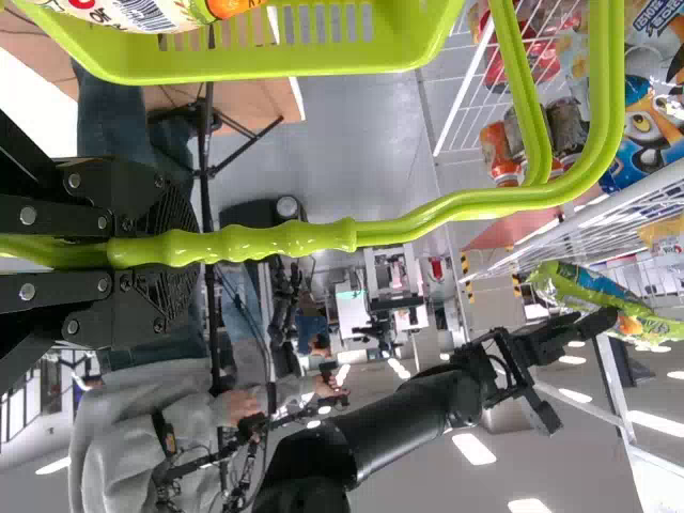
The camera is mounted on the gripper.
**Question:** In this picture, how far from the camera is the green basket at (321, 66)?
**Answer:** roughly 371 millimeters

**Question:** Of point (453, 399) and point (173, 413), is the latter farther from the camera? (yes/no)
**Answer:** yes

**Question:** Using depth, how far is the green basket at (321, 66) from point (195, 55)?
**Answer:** roughly 108 millimeters

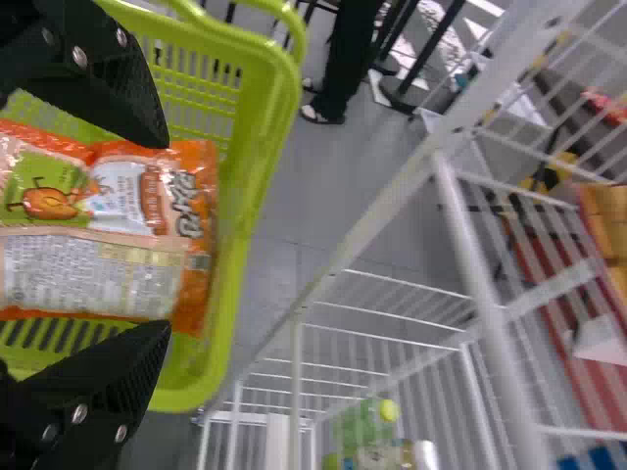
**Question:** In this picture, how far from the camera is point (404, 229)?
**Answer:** roughly 1750 millimeters

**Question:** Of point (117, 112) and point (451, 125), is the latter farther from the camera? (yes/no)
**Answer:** yes

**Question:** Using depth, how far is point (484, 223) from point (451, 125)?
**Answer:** roughly 1952 millimeters

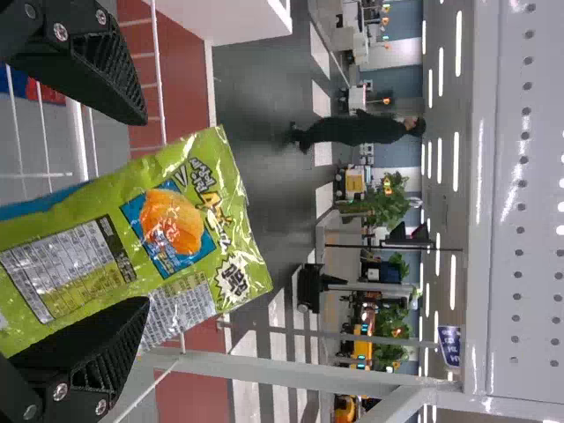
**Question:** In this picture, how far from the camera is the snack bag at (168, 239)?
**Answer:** roughly 257 millimeters

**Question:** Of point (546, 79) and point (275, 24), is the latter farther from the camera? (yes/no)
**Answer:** yes

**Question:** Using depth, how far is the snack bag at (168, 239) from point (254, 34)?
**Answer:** roughly 2284 millimeters

